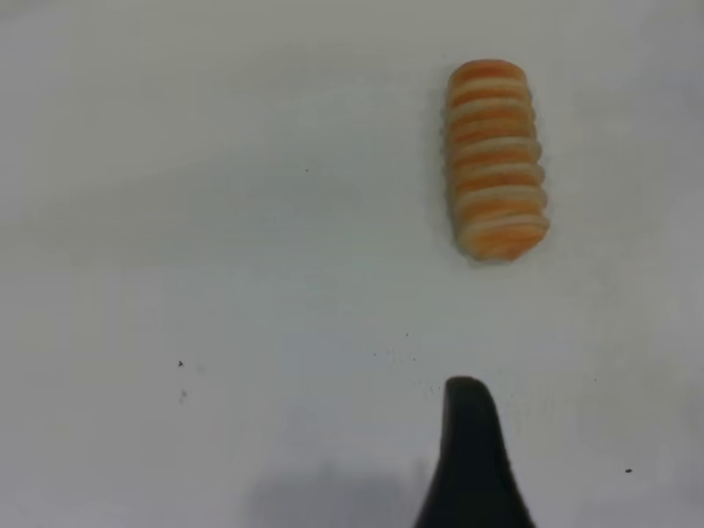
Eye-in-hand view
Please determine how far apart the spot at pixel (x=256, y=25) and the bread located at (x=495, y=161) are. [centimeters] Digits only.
22.4

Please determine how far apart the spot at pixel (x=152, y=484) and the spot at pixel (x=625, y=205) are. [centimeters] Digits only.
37.3

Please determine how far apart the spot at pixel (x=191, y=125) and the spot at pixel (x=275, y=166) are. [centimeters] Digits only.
7.2

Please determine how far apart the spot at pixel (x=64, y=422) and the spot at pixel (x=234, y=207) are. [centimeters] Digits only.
18.3

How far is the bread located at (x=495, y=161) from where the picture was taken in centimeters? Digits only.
45.3

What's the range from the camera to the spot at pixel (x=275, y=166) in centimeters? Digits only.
49.6

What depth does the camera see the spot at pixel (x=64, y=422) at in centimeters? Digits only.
44.1

